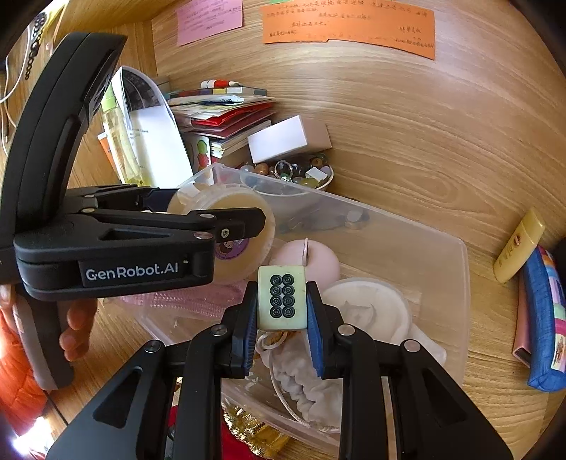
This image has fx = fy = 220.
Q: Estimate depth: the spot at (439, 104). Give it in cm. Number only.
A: 15.3
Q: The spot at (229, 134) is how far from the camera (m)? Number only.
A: 0.205
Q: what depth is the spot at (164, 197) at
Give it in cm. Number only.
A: 14.9
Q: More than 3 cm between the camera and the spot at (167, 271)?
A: yep
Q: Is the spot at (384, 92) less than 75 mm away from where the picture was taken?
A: nope
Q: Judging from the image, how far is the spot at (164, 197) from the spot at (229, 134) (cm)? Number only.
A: 10.1
